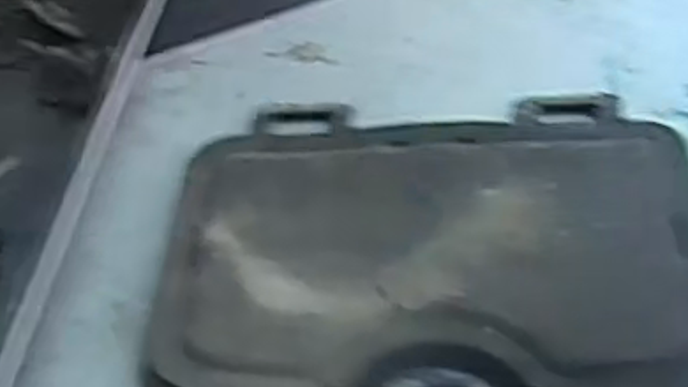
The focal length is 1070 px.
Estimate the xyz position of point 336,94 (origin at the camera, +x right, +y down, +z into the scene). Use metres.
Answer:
(-0.003, -0.032, 0.349)

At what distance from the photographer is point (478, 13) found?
372 mm

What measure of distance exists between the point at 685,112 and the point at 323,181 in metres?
0.117

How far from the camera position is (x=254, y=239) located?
0.299 metres

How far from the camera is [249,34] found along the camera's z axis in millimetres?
377

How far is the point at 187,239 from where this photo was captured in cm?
29.8

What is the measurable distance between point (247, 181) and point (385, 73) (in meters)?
0.069

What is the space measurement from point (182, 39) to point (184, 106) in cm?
3.6

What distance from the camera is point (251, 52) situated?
0.368 m

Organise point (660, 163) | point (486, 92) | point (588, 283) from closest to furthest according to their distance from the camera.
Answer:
1. point (588, 283)
2. point (660, 163)
3. point (486, 92)

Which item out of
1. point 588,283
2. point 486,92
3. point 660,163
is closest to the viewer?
point 588,283

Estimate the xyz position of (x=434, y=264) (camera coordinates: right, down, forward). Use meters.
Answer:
(0.025, 0.019, 0.289)

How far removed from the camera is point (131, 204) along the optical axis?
1.057ft

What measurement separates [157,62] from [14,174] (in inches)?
2.80

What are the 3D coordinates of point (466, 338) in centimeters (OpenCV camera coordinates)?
(3.1, 3.7, 27.2)

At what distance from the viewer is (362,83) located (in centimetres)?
35.1

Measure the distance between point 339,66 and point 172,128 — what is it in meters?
0.060

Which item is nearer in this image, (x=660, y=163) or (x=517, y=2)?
(x=660, y=163)

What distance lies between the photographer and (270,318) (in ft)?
0.910

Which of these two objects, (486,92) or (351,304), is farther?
(486,92)

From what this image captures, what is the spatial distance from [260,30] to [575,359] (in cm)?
17.4

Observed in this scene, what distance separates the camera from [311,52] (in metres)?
0.366

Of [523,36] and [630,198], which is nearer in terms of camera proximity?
[630,198]
